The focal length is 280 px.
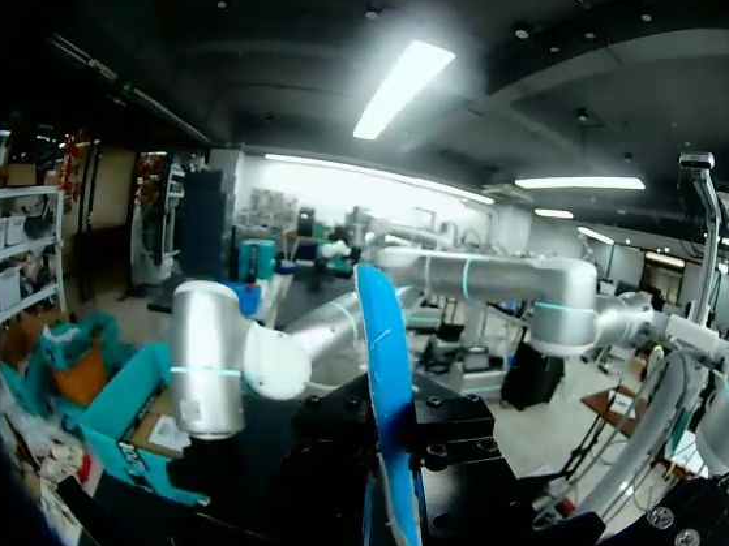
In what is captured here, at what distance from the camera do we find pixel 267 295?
69.94 inches

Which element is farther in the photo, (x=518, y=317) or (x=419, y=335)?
(x=419, y=335)

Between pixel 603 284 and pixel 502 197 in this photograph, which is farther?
pixel 502 197

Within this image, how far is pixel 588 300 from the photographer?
0.369 metres

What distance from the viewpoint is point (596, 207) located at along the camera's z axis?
411.1 cm

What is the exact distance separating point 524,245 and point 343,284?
6190mm

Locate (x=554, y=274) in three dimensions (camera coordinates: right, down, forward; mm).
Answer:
(330, 1, 398)

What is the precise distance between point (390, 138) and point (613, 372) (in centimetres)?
575.8

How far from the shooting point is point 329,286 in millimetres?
2195

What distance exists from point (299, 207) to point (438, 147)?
334.0 cm

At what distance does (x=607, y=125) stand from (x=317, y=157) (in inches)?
209.08

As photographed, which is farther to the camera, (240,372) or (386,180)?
(386,180)

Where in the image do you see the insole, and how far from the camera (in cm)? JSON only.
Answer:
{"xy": [387, 411], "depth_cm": 9.5}

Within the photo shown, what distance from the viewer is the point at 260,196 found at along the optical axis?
5.806 m

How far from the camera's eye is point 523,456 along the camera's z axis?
1295mm

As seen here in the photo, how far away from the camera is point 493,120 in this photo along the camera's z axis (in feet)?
10.900

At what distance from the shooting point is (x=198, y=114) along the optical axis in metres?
3.122

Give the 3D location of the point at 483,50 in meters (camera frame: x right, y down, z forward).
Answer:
(1.037, -2.145, 1.789)
